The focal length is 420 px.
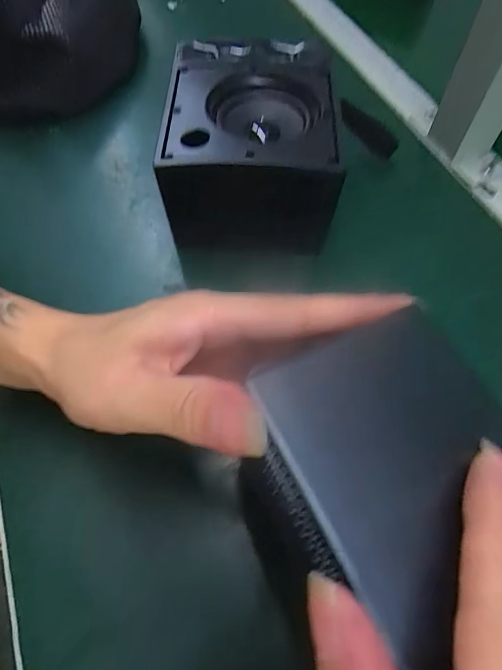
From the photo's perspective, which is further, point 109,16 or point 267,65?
point 109,16

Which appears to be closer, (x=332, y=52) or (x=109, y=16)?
(x=332, y=52)

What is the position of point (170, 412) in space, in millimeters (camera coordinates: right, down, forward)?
(-28, 27, 145)

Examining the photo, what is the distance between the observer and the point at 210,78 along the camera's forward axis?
293 millimetres

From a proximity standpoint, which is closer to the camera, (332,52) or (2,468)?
(2,468)

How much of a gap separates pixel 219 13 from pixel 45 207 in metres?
0.41

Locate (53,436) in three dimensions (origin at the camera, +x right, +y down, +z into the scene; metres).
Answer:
(-0.128, 0.066, 0.268)

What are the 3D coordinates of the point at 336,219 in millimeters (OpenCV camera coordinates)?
(84, -113, 408)

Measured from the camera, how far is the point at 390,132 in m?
0.34

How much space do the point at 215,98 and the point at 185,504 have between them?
0.28 meters

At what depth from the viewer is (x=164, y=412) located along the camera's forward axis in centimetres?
14.5

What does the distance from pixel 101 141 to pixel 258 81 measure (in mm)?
166

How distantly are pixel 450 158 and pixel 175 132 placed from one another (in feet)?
0.80

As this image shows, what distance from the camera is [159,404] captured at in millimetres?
145

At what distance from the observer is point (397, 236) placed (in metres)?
0.41

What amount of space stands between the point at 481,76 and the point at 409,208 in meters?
0.11

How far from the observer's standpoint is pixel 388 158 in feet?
1.17

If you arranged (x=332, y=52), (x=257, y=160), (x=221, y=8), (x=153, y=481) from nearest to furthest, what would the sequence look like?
(x=257, y=160)
(x=153, y=481)
(x=332, y=52)
(x=221, y=8)

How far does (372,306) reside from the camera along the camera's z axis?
0.17 metres

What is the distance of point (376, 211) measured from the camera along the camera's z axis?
0.40 meters

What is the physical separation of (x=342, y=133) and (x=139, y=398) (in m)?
0.28

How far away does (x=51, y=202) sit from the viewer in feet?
1.40

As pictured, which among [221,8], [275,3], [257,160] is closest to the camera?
[257,160]
